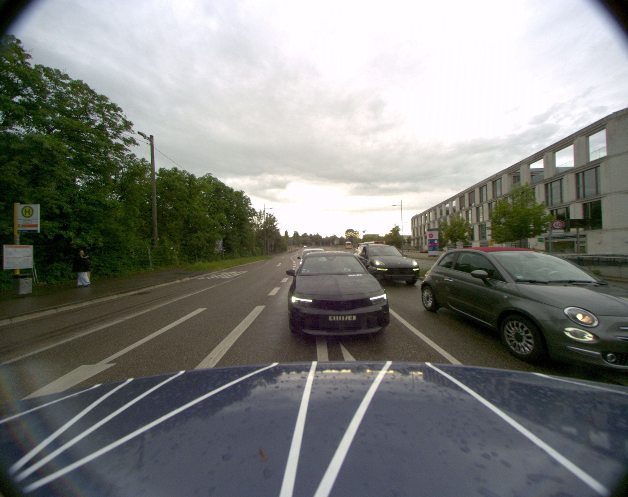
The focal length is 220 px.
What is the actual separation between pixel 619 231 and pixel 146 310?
41194 mm

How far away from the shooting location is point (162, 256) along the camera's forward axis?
1936cm

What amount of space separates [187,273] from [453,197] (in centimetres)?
6529

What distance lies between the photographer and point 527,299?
2.94 meters

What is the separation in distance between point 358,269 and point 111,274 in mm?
16721

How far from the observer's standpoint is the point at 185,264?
2192 centimetres

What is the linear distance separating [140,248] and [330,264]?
58.4ft

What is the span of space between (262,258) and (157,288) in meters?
23.4

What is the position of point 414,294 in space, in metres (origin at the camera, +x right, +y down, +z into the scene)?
(3.42, 1.52, 7.64)

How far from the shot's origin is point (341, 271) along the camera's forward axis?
5.44 meters

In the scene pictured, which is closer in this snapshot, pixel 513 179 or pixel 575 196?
pixel 575 196

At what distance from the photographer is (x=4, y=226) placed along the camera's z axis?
841 centimetres

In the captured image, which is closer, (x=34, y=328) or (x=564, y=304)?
(x=564, y=304)

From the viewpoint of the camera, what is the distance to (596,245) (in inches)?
998

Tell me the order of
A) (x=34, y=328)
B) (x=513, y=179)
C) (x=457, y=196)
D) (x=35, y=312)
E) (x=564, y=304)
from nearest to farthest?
1. (x=564, y=304)
2. (x=34, y=328)
3. (x=35, y=312)
4. (x=513, y=179)
5. (x=457, y=196)

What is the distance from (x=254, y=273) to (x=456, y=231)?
909 inches

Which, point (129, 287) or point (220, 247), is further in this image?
point (220, 247)

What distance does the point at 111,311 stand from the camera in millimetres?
6995

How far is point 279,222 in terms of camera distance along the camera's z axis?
2606 inches

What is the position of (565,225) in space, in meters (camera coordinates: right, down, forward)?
(17.63, -1.82, 15.56)

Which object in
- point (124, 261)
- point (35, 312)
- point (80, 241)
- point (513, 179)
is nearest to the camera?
point (35, 312)

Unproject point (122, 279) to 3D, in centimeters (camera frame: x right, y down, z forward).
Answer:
(-1154, 173, 1320)

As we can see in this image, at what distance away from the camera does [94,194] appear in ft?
42.4
